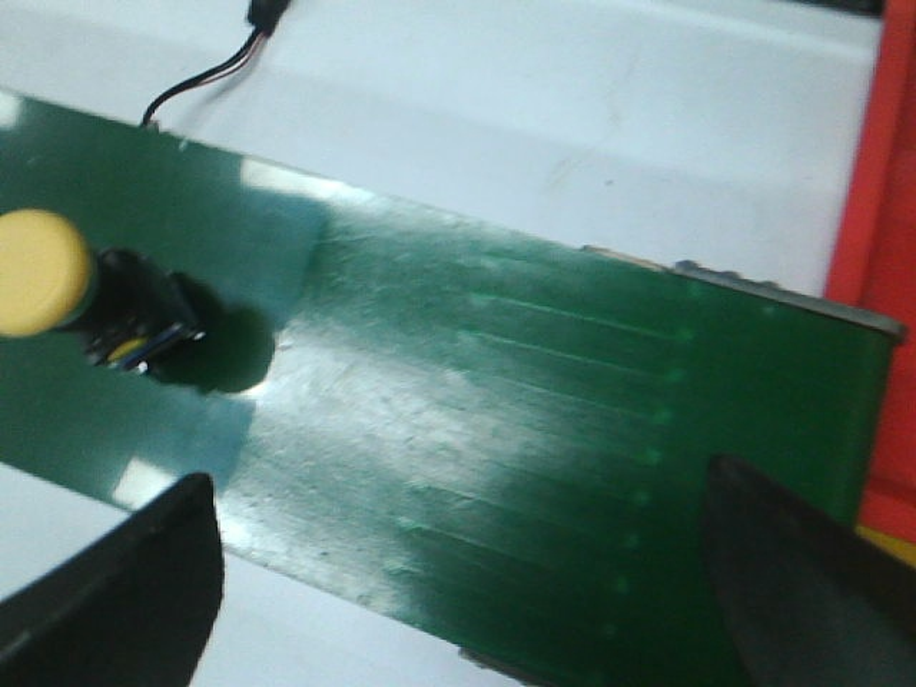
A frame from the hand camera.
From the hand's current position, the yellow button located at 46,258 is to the left.
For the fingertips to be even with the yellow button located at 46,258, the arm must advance 0.093 m.
